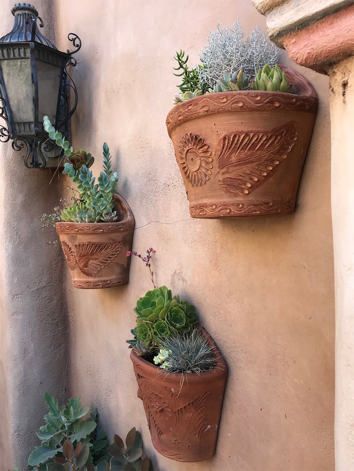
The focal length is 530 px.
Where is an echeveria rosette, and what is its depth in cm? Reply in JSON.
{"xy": [161, 318], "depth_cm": 124.4}
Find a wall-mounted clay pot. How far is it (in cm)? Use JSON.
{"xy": [244, 148], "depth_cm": 100.3}
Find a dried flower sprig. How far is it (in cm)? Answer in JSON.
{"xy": [145, 260], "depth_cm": 147.2}
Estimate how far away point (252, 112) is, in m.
0.99
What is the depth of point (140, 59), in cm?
152.4
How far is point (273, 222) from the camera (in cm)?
112.9
